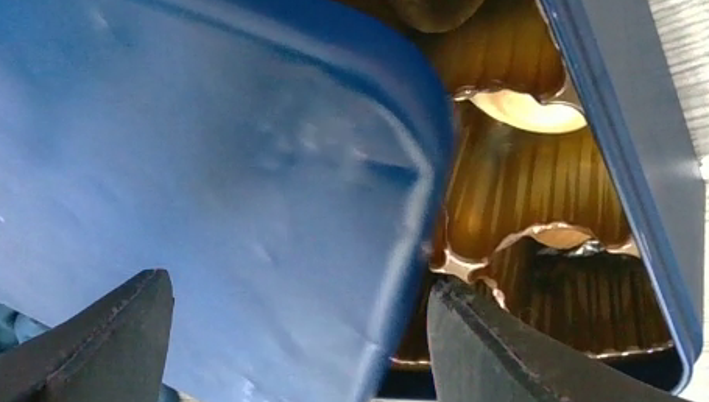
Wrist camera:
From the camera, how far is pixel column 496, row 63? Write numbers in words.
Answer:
Fourteen centimetres
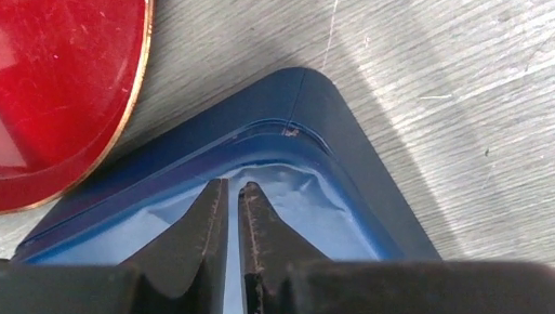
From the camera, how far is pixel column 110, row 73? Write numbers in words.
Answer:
Twenty-two centimetres
